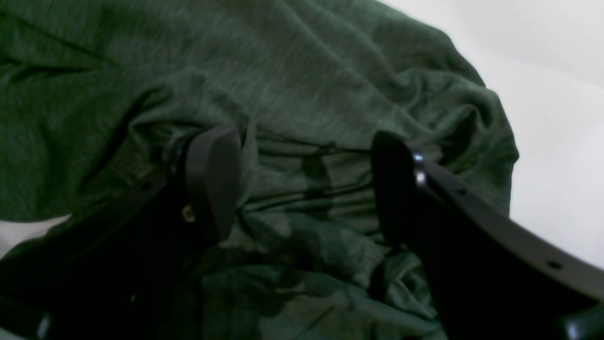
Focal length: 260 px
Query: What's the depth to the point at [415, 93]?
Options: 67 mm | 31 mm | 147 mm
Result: 147 mm
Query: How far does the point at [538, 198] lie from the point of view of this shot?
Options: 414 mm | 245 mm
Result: 245 mm
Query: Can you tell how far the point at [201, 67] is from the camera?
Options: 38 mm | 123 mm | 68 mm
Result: 123 mm
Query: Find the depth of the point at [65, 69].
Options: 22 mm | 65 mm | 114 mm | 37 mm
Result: 114 mm
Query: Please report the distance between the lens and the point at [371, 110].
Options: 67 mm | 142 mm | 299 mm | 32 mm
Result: 142 mm
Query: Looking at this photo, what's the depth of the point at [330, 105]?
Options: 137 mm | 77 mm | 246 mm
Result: 137 mm
